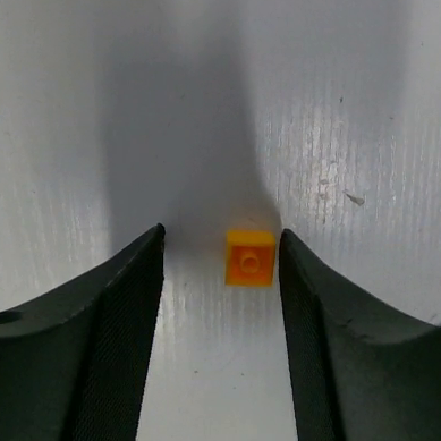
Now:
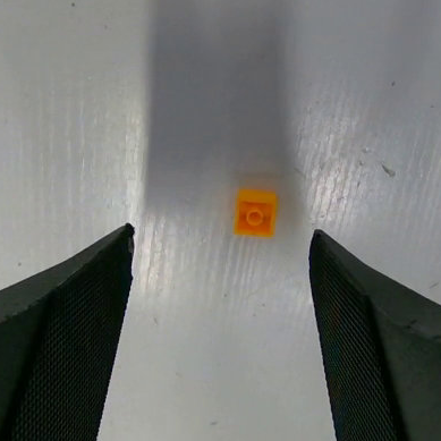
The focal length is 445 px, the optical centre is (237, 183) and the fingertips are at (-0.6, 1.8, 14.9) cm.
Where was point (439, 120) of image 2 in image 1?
[402, 132]
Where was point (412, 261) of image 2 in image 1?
[402, 294]
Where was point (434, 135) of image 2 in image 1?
[400, 150]
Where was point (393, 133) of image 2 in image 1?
[353, 155]
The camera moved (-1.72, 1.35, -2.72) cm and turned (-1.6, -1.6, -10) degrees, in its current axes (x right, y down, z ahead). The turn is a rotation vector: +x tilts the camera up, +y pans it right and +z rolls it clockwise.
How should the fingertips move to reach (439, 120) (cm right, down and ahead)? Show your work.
Match in image 1: (402, 132)
Lens distortion: small
Corrected for the turn = (402, 132) rotated by (1.6, 1.6, 10) degrees = (424, 150)
Disparity in y = 150 - 120 = 30 px
Pixels from centre = 150 - 183 = -33 px
Depth = (focal length * move down - pixels from centre * move ahead) / disparity = (445 * 1.35 - (-33) * (-2.72)) / 30 = (600.75 - 89.76) / 30 = 510.99 / 30 = 17.0 cm
Right of the camera = (x - centre x) * depth / focal length = (439 - 237) * 17.0 / 445 = 7.7 cm
Down from the camera = (y - centre y) * depth / focal length = (120 - 183) * 17.0 / 445 = -2.4 cm
From the fingertips = (right, down, depth) - fingertips = (7.7, -2.4, 17.0) - (-0.6, 1.8, 14.9) = (8.3, -4.2, 2.1) cm
If I closed now, would that point be between the fingertips? no
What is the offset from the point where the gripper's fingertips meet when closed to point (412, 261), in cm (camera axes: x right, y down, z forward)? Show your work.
Match in image 1: (402, 294)
Lens distortion: small
Corrected for the turn = (402, 294) rotated by (1.6, 1.6, 10) degrees = (394, 310)
Disparity in y = 310 - 261 = 49 px
Pixels from centre = 310 - 183 = 127 px
Depth = (focal length * move down - pixels from centre * move ahead) / disparity = (445 * 1.35 - 127 * (-2.72)) / 49 = (600.75 - (-345.44)) / 49 = 946.19 / 49 = 19.3 cm
Right of the camera = (x - centre x) * depth / focal length = (412 - 237) * 19.3 / 445 = 7.6 cm
Down from the camera = (y - centre y) * depth / focal length = (261 - 183) * 19.3 / 445 = 3.4 cm
From the fingertips = (right, down, depth) - fingertips = (7.6, 3.4, 19.3) - (-0.6, 1.8, 14.9) = (8.2, 1.6, 4.4) cm
If I closed now, would that point be between the fingertips? no
